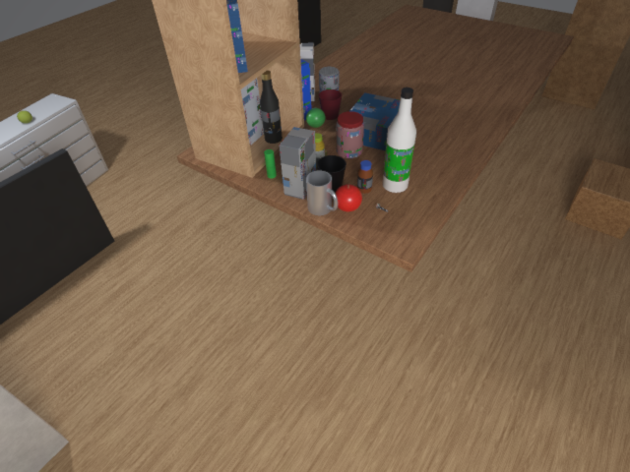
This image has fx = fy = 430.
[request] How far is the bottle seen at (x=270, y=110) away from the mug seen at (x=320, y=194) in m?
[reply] 0.38 metres
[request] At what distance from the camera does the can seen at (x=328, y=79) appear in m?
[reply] 1.57 metres
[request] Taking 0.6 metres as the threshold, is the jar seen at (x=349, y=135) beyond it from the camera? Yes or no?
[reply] yes
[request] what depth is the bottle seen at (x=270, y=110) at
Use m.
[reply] 1.35 metres
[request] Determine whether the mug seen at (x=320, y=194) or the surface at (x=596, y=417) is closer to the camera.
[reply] the mug seen at (x=320, y=194)
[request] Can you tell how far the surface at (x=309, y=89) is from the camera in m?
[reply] 1.49 metres
